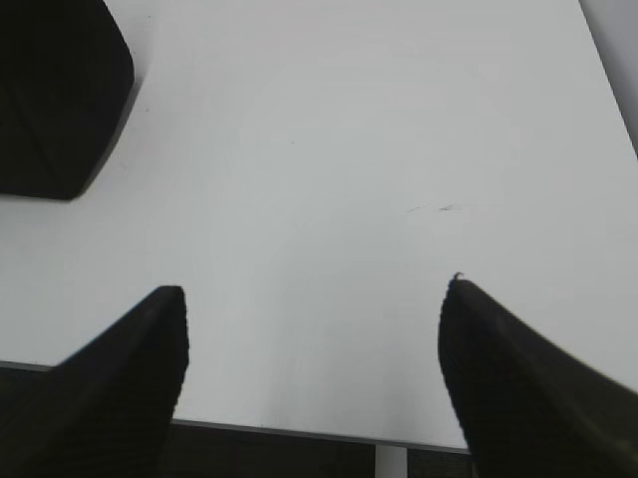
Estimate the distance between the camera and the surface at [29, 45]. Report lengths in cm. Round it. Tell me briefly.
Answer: Around 30 cm.
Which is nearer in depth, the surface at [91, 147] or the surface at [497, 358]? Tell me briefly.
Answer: The surface at [497, 358] is closest.
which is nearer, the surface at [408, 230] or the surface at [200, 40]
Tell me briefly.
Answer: It looks like the surface at [408, 230] is nearer.
